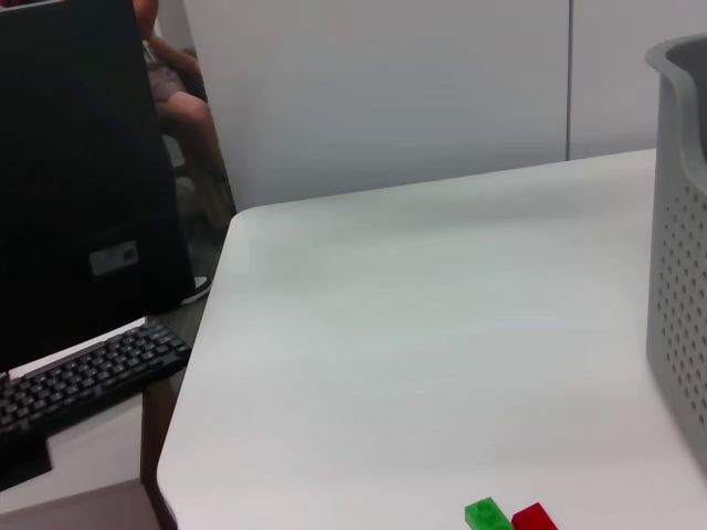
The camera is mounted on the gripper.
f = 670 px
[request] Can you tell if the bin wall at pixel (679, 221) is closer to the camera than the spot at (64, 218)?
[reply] Yes
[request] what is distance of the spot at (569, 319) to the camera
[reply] 47.4 cm
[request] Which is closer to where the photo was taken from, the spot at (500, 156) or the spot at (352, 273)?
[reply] The spot at (352, 273)
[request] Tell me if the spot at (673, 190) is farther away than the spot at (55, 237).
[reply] No
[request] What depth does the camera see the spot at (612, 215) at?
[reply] 59.9 cm
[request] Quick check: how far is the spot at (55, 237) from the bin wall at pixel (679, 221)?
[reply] 57.0 cm
